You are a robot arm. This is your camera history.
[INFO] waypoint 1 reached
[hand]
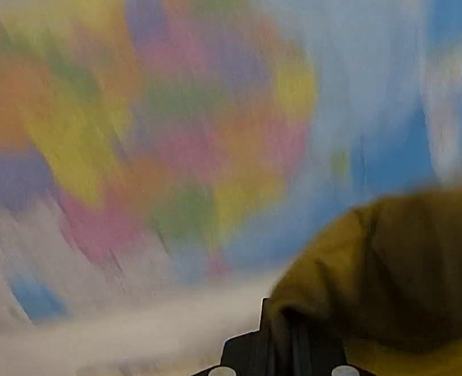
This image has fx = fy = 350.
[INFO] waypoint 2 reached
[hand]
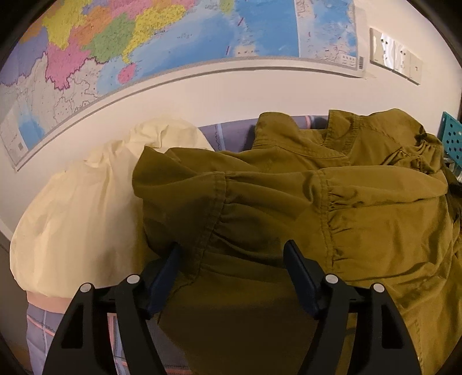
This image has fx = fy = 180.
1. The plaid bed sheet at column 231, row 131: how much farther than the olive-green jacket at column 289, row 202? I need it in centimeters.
16.7 cm.
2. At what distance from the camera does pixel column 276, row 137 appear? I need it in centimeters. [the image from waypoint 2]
21.5 cm.
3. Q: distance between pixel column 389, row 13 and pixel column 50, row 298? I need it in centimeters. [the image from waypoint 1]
67.1 cm.
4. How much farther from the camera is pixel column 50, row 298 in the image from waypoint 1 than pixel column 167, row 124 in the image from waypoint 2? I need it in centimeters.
30.5 cm.
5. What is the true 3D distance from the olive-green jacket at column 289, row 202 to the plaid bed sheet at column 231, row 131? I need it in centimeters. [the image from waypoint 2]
21.2 cm.
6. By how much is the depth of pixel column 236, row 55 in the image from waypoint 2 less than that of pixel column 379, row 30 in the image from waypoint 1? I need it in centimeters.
10.6 cm.
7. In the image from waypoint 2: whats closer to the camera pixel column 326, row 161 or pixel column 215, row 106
Pixel column 326, row 161.
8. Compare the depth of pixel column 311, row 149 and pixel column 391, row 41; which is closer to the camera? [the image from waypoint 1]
Pixel column 391, row 41.
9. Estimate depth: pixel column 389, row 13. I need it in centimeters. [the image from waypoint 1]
30.6 cm.
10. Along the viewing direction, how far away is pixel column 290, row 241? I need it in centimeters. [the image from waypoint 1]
43.5 cm.
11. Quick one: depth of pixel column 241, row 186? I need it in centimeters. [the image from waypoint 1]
41.0 cm.
